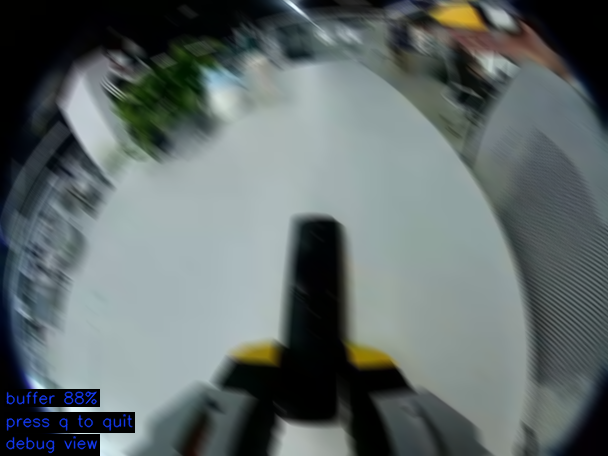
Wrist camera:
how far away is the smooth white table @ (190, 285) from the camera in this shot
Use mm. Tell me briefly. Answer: Its depth is about 178 mm.
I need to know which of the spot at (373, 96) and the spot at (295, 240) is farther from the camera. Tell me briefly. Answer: Probably the spot at (373, 96).
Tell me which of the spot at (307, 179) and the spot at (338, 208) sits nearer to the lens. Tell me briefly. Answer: The nearer one is the spot at (338, 208).
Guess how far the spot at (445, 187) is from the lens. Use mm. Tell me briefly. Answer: Maybe 183 mm.
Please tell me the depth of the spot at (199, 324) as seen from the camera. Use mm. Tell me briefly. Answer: 154 mm.
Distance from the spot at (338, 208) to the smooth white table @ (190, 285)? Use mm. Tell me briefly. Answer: Estimated: 172 mm.
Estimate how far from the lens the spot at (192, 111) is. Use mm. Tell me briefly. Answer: Estimated at 325 mm.
